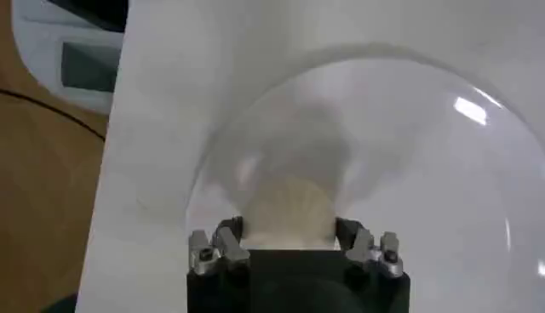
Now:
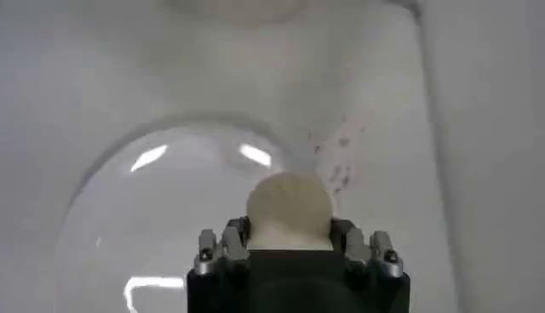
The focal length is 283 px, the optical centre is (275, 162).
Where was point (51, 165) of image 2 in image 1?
[190, 103]
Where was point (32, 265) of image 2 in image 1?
[156, 217]
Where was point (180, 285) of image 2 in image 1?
hidden
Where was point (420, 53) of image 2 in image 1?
out of view
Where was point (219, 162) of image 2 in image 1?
[392, 141]
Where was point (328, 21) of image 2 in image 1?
out of view
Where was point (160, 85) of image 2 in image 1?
[334, 22]
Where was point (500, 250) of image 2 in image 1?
out of view
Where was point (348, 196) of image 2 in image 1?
out of view
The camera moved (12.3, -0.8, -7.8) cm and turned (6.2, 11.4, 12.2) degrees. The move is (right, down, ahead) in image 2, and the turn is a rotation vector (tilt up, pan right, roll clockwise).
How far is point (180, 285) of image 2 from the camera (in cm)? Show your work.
Same point in image 1: hidden, so can't triangulate
Estimated depth ≈ 32.8 cm
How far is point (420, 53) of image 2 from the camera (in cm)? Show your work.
Same point in image 1: out of view, so can't triangulate
Estimated depth ≈ 43.7 cm
